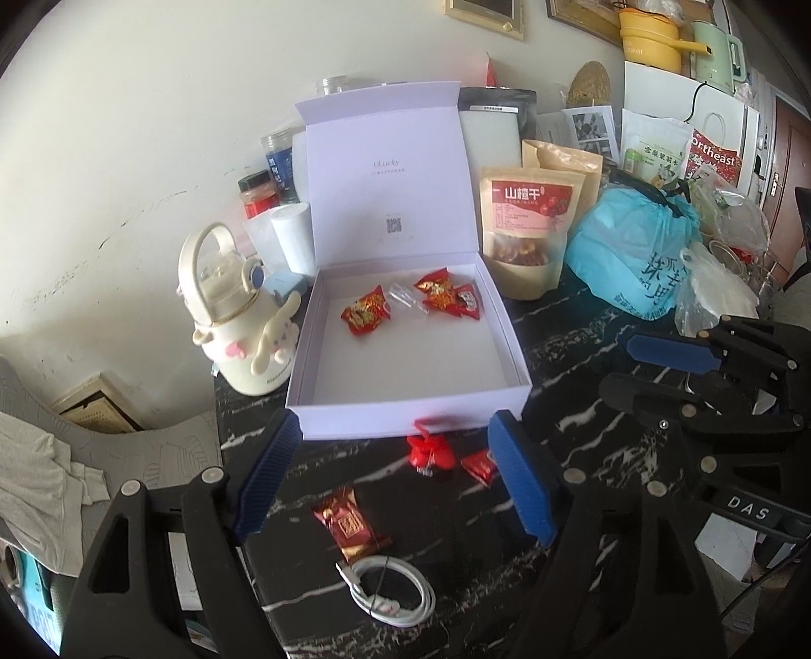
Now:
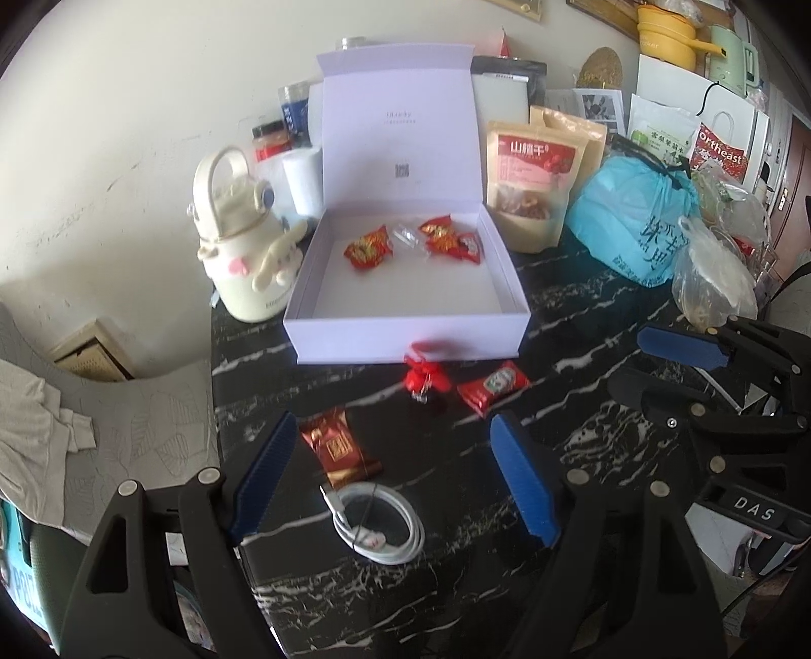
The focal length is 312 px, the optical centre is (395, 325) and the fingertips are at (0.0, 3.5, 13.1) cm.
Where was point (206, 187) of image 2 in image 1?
[191, 272]
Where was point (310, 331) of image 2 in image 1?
[313, 414]
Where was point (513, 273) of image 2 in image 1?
[513, 335]
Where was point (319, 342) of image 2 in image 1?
[323, 422]
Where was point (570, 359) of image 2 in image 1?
[574, 416]
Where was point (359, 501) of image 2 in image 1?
[372, 572]
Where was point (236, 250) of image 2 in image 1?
[230, 334]
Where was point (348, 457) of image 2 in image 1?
[360, 534]
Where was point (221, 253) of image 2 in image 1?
[216, 337]
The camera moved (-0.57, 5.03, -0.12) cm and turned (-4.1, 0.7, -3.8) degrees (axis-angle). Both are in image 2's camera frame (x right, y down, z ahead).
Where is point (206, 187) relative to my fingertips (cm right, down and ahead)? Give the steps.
Match in image 1: (191, 272)
Lens distortion: too large to triangulate
Depth ≈ 20.9 cm
Right of the camera ≈ -16.0 cm
Down from the camera ≈ -11.7 cm
From the fingertips = (right, down, depth) - fingertips = (-16.0, -11.7, 20.9) - (0.0, 3.5, 13.1) = (-16.0, -15.2, 7.8) cm
Between the fingers? no
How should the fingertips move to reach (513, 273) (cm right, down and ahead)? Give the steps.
Match in image 1: (513, 335)
Lens distortion: too large to triangulate
Depth ≈ 29.0 cm
Right of the camera ≈ 11.7 cm
Down from the camera ≈ -5.1 cm
From the fingertips = (right, down, depth) - fingertips = (11.7, -5.1, 29.0) - (0.0, 3.5, 13.1) = (11.7, -8.6, 15.9) cm
Between the fingers? no
